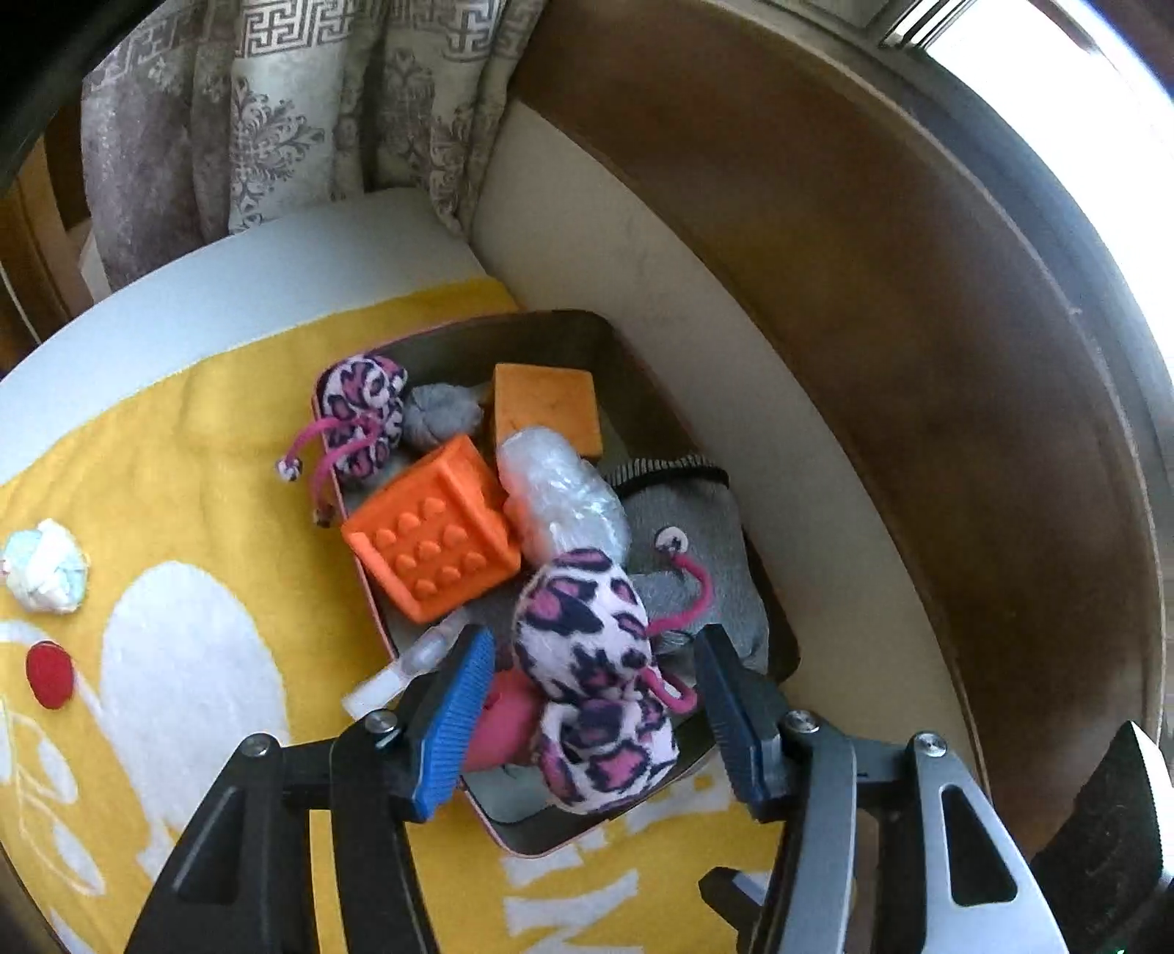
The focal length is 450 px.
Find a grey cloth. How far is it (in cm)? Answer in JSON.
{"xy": [698, 544], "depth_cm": 17.5}
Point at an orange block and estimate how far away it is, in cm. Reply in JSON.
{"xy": [547, 408], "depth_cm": 21.9}
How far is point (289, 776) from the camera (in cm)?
6.1
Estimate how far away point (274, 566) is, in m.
0.19
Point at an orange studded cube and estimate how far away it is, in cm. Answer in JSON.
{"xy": [434, 544], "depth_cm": 16.1}
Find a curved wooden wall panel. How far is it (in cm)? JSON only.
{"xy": [918, 331], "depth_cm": 11.6}
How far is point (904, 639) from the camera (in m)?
0.18
